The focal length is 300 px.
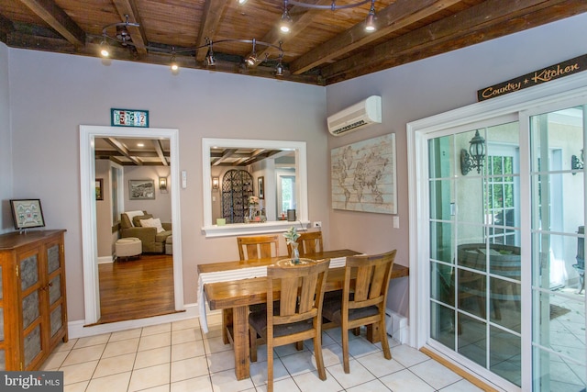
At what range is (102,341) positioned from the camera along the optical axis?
9.75ft

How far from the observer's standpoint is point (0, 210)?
2.63 metres

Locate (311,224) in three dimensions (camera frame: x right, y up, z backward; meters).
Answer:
(0.24, -0.38, -4.02)

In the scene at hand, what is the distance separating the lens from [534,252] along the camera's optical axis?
1942 millimetres

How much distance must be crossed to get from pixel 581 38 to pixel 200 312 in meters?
3.11

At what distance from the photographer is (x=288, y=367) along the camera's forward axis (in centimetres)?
247

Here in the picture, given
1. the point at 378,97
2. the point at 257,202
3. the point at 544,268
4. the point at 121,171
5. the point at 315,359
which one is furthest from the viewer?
the point at 121,171

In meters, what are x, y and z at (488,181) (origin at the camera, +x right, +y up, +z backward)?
(1.46, 0.11, -2.25)

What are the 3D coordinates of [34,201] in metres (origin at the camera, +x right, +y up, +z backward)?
(-2.45, -0.05, -2.83)

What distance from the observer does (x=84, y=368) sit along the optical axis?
8.17 ft

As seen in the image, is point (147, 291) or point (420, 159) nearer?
point (420, 159)

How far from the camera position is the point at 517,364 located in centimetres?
208

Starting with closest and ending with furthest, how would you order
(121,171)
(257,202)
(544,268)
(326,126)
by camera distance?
(544,268) < (326,126) < (257,202) < (121,171)

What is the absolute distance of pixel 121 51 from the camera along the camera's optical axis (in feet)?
10.3

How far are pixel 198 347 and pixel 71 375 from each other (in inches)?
38.6

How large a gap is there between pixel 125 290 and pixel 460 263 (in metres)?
4.35

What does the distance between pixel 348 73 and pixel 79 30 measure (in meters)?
2.76

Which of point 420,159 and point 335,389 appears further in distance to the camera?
point 420,159

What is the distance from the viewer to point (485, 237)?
226cm

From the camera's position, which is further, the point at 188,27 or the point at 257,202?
the point at 257,202

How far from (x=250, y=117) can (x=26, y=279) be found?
260 centimetres

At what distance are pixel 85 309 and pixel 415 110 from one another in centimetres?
379

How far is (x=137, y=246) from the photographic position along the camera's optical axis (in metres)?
6.44
